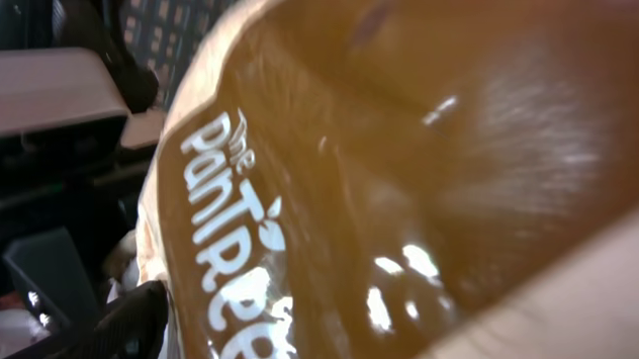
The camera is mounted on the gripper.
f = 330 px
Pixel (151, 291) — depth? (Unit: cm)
8.6
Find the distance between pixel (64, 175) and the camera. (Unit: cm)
12.9
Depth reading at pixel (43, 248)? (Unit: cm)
11.6
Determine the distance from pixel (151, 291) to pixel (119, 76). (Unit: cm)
6.6
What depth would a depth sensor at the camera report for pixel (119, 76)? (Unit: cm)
10.2
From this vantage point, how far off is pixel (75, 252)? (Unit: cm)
12.2
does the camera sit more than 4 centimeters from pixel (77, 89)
Yes
